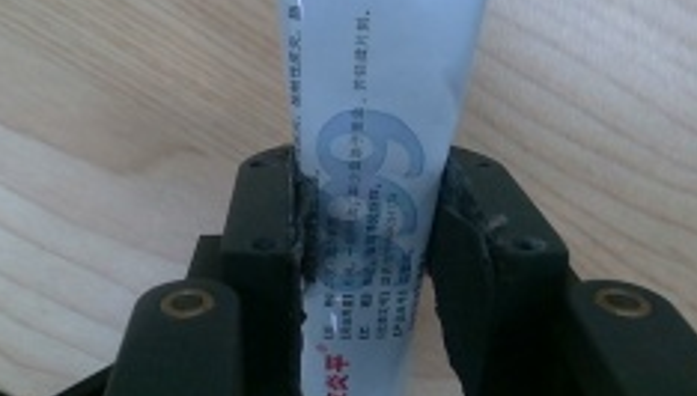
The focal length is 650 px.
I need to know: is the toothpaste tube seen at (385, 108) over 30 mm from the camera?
Yes.

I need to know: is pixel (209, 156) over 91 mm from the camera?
Yes.

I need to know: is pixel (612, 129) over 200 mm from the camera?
No.

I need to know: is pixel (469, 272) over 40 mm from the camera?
Yes.

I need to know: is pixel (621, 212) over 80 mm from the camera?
Yes.

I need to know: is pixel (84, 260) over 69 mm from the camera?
Yes.

